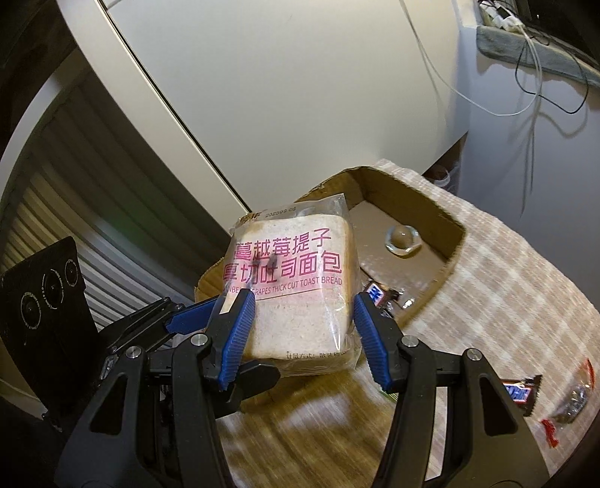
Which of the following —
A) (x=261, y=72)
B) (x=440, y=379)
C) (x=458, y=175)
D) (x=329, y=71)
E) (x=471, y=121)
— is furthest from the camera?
(x=458, y=175)

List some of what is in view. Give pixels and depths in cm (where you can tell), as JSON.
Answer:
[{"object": "checked cloth", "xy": [506, 282]}, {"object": "round sweet", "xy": [403, 238], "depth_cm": 23.7}, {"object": "bread packet", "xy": [293, 263], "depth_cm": 13.2}, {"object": "red-and-clear snack", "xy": [570, 405]}, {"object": "cardboard box", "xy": [413, 210], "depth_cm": 23.1}]

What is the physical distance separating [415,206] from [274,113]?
0.625 feet

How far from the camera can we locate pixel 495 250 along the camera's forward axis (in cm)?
19.2

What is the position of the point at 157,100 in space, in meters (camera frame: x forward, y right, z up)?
(0.164, -0.141, 0.134)

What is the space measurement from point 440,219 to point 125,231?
467 millimetres

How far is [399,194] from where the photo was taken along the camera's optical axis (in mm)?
237

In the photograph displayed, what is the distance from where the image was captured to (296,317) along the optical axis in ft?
0.37

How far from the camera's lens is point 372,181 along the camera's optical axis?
27.1cm

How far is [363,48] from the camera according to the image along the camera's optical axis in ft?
0.78

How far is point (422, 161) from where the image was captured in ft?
1.46

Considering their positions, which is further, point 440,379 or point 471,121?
point 471,121

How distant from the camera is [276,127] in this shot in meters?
0.25

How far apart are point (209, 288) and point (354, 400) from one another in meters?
0.20

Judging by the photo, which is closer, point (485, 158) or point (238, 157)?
point (238, 157)

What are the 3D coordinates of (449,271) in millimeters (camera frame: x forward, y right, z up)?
(184, 139, -32)

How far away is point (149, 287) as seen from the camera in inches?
16.03

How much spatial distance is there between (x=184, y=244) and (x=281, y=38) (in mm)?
379
